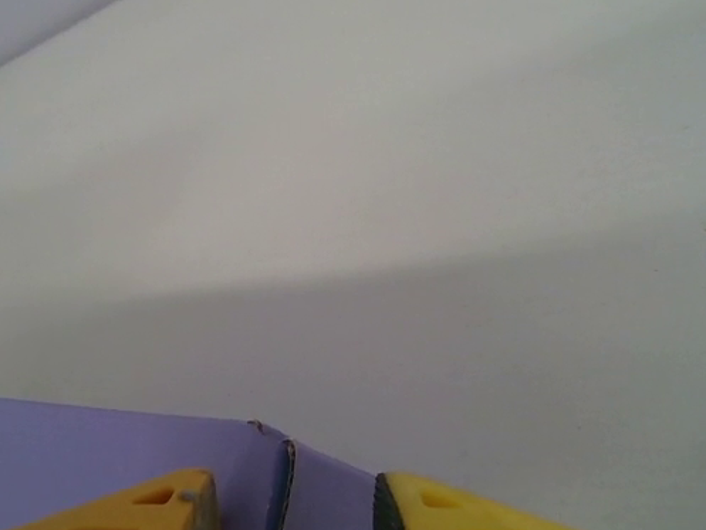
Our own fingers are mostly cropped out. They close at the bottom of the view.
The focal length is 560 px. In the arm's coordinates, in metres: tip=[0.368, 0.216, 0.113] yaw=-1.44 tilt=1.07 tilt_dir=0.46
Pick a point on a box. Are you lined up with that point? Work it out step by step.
Box: at (34, 459)
Going straight down, the gripper lands at: (327, 513)
Error right in the picture ~ -0.075 m
Error up in the picture ~ 0.016 m
Picture right, in the arm's axes = (cos(yaw), sin(yaw)) = (cos(-1.44), sin(-1.44)) = (0.130, -0.991)
Picture up, in the arm's axes = (-sin(yaw), cos(yaw)) = (0.991, 0.130)
Move = error right * picture right + error up * picture up = -0.075 * (0.130, -0.991) + 0.016 * (0.991, 0.130) = (0.006, 0.076) m
New position = tip + move = (0.368, 0.216) + (0.006, 0.076) = (0.374, 0.292) m
Length of the move = sqrt(0.006**2 + 0.076**2) = 0.076 m
Lined up (within 0.02 m)? 0.076 >= 0.02, so no
